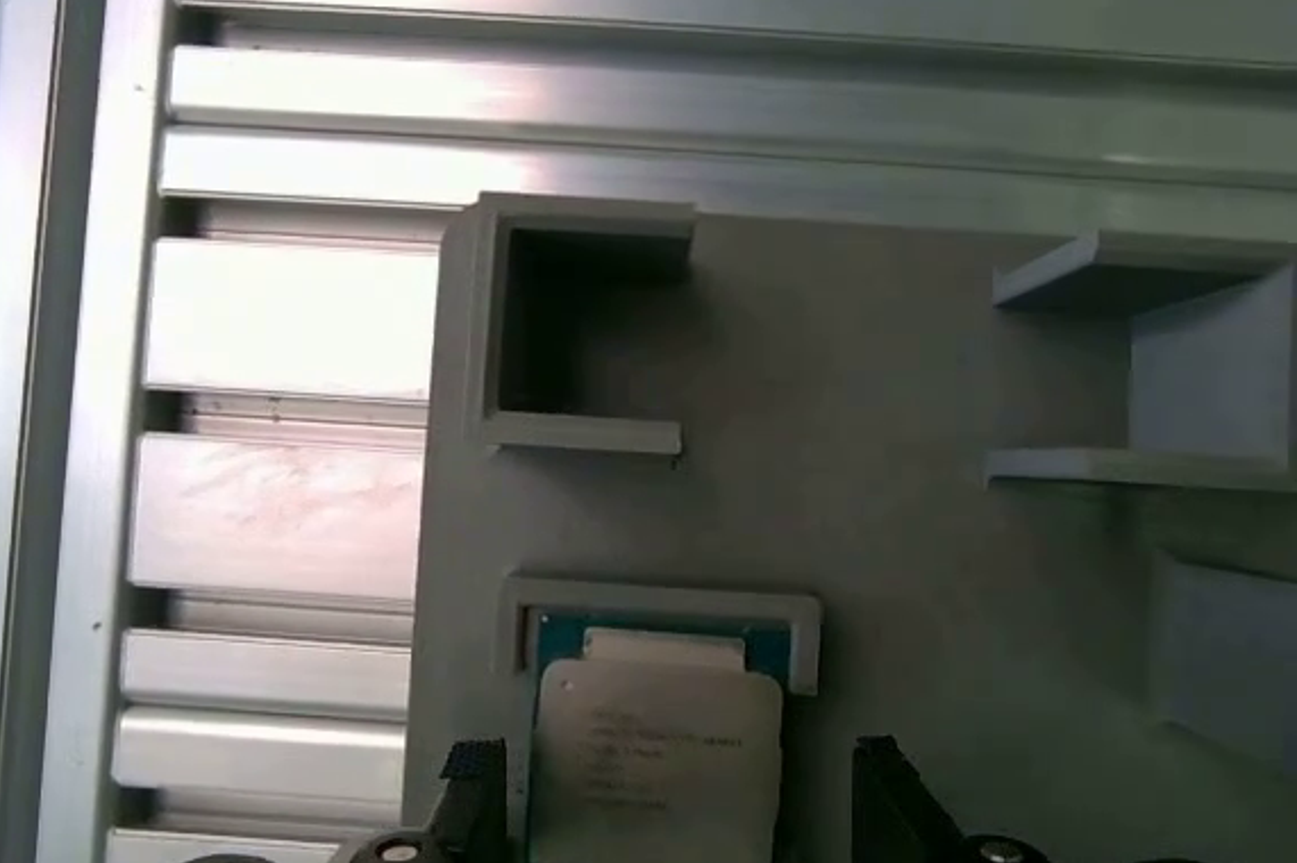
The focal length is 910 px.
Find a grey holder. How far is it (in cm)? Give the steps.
Location: (1216, 316)
Endpoints: (1145, 483), (1155, 238)
Apparent size = sqrt((1155 - 1145)**2 + (483 - 238)**2) = 245 px
True size ~ 3.8 cm
Depth = focal length * true size / apparent size = 910 * 3.8 / 245 = 14.1 cm
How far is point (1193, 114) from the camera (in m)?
0.183
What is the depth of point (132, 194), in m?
0.184
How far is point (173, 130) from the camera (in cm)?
18.5
